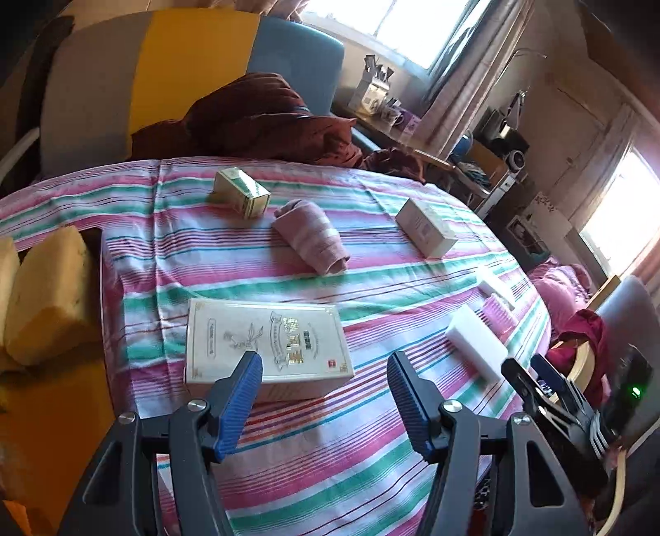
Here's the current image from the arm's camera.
Weighing the point at 475,100 against the point at 271,419 for camera distance, the nearer is the point at 271,419.
The range from the camera to the point at 498,130 is 164.7 cm.
The front-to-back separation from the point at 454,426 back to the point at 390,128 is 106.1 cm.
The point at 298,500 is at a depth of 11.9 cm.
